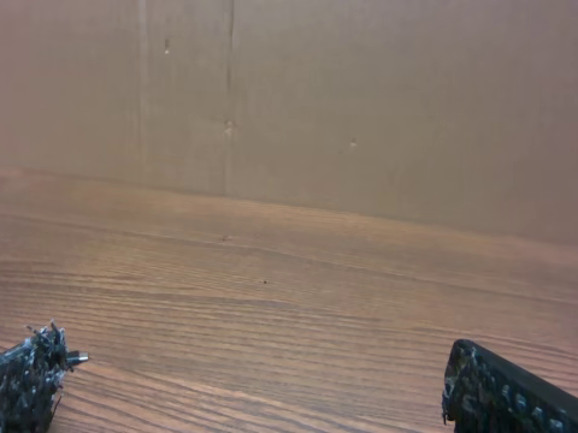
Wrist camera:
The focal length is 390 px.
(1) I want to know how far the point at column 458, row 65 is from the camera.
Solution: 21.5 inches
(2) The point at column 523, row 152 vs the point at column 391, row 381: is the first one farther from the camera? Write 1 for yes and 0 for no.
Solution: 1
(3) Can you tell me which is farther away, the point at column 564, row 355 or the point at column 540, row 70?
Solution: The point at column 540, row 70
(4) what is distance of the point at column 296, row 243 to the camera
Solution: 20.8 inches
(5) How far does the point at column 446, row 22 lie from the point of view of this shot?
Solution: 20.8 inches
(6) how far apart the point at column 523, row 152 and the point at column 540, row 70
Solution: 4.3 inches
